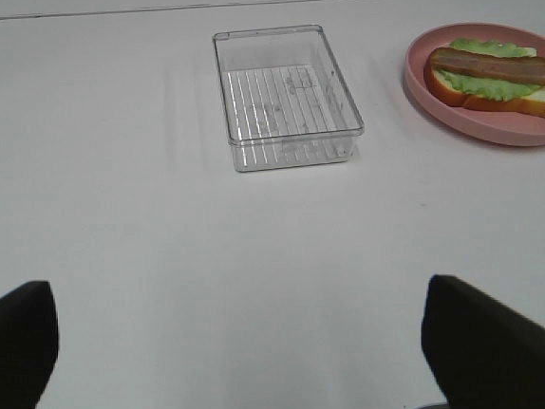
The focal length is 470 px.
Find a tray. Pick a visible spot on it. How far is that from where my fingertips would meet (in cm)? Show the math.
Where the fingertips would meet: pixel (238, 311), depth ≈ 12.1 cm
Tray: pixel (347, 109), depth ≈ 49.4 cm
Forward = object depth − fingertip depth = 49.4 − 12.1 = 37.3 cm
Right of the fingertips ≈ 11.5 cm
Down from the fingertips ≈ -11.4 cm
Total distance = √(forward² + right² + down²) = √(37.3² + 11.5² + (-11.4)²) = 40.7 cm
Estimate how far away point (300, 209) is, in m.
0.451
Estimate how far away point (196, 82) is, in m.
0.582
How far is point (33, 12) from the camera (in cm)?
68.7
